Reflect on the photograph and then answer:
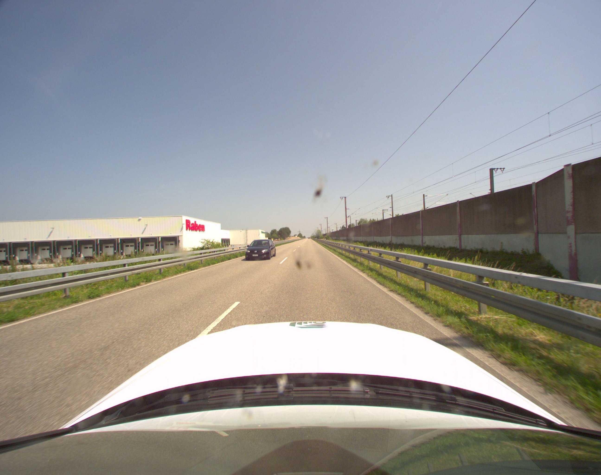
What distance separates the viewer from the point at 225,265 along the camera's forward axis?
13.1m

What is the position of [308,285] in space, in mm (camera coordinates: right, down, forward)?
(116, 1550, 7179)

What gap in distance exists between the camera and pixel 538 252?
32.1 feet

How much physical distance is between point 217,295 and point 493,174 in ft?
177

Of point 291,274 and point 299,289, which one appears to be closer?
point 299,289

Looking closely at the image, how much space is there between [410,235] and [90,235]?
192 ft

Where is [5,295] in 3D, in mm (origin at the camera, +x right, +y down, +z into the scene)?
(-6378, 1255, 4796)

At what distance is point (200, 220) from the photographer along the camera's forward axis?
183ft

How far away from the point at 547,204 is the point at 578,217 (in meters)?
2.10

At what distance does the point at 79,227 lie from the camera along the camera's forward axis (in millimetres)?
45459

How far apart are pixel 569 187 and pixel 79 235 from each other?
2609 inches

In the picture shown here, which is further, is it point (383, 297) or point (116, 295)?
point (116, 295)

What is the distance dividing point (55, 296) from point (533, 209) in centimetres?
1854

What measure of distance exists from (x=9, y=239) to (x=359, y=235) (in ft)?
229

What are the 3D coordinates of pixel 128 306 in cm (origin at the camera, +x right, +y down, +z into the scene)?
(-412, 161, 524)

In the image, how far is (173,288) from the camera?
23.2ft

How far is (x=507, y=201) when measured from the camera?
37.2 ft

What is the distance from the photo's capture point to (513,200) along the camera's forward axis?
11.0 meters

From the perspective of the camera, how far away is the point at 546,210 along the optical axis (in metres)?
8.96

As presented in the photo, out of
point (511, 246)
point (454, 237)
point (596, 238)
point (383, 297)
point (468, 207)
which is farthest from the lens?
point (454, 237)

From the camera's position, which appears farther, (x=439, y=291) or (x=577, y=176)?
(x=577, y=176)

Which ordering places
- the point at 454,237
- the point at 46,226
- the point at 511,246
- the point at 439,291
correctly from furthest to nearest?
1. the point at 46,226
2. the point at 454,237
3. the point at 511,246
4. the point at 439,291

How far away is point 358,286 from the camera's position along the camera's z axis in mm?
6912
